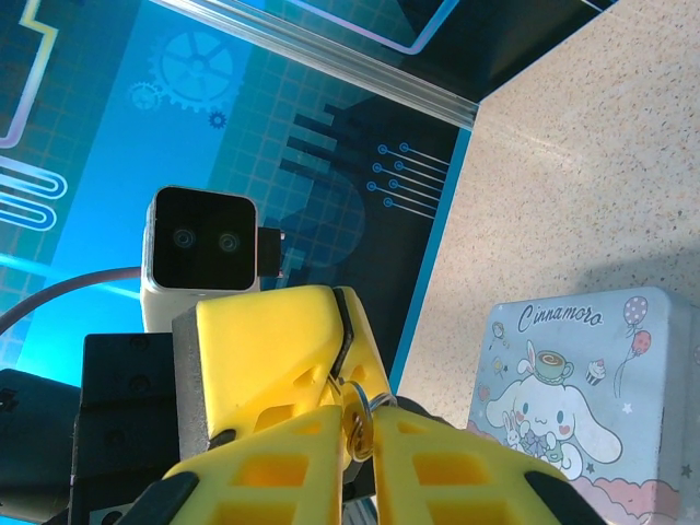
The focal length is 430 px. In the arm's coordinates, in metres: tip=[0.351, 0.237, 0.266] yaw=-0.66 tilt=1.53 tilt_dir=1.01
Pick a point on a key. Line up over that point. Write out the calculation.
Key: pixel (353, 429)
Going straight down, the gripper lands: right of the image
Offset right in the image ≈ 0.006 m, after correcting for the viewing angle (in raw pixels, the point is left of the landing spot)
Offset up in the image ≈ -0.006 m
Image right, in the arm's axes = (cos(yaw), sin(yaw)) = (cos(-0.66), sin(-0.66)) = (0.790, -0.613)
Image up, in the arm's axes = (-sin(yaw), cos(yaw)) = (0.613, 0.790)
Move = offset right * image right + offset up * image up = 0.006 * (0.790, -0.613) + (-0.006) * (0.613, 0.790) = (0.001, -0.008) m
Target = tip + move = (0.351, 0.237) + (0.001, -0.008) = (0.352, 0.229) m
Distance to move = sqrt(0.001^2 + (-0.008)^2) = 0.008 m
Lined up before moving (within 0.02 m)? 0.008 < 0.02, so yes
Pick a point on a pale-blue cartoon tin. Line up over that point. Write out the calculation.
Pale-blue cartoon tin: pixel (579, 382)
Going straight down, the gripper lands: right of the image
Offset right in the image ≈ -0.063 m
Offset up in the image ≈ 0.128 m
Image right, in the arm's axes = (cos(yaw), sin(yaw)) = (cos(-0.66), sin(-0.66)) = (0.790, -0.613)
Image up, in the arm's axes = (-sin(yaw), cos(yaw)) = (0.613, 0.790)
Move = offset right * image right + offset up * image up = -0.063 * (0.790, -0.613) + 0.128 * (0.613, 0.790) = (0.029, 0.140) m
Target = tip + move = (0.351, 0.237) + (0.029, 0.140) = (0.380, 0.377) m
Distance to move = sqrt(0.029^2 + 0.140^2) = 0.143 m
Lined up before moving (within 0.02 m)? 0.143 >= 0.02, so no
